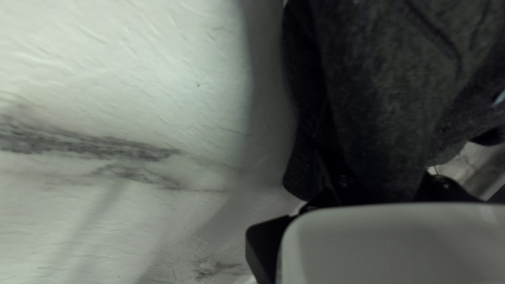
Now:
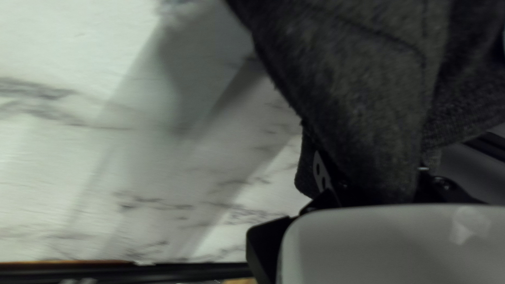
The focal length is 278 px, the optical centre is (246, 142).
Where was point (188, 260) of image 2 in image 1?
out of view
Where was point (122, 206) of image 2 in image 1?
[199, 273]
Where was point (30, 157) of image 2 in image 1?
[116, 226]
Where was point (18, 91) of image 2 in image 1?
[118, 152]
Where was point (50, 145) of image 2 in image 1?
[140, 212]
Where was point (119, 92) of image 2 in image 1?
[225, 150]
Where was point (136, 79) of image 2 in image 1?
[248, 134]
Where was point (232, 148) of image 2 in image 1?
hidden
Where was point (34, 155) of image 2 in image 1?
[121, 223]
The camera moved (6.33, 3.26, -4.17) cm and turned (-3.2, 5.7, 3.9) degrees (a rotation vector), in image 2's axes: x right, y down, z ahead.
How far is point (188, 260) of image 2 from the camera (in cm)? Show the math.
In image 1: out of view, so can't triangulate
Estimated depth ≈ 36.4 cm
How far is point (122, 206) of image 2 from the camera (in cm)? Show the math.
In image 1: (199, 273)
Lens distortion: small
Without the rotation = (199, 273) rotated by (3.2, -5.7, -3.9) degrees = (180, 261)
Parallax in x = 180 - 122 = 58 px
Pixels from centre = 180 - 246 = -66 px
Depth = (focal length · move right - pixels from centre · move ahead) / parallax = (278 · 6.33 - (-66) · (-4.17)) / 58 = (1759.74 - 275.22) / 58 = 1484.52 / 58 = 25.6 cm
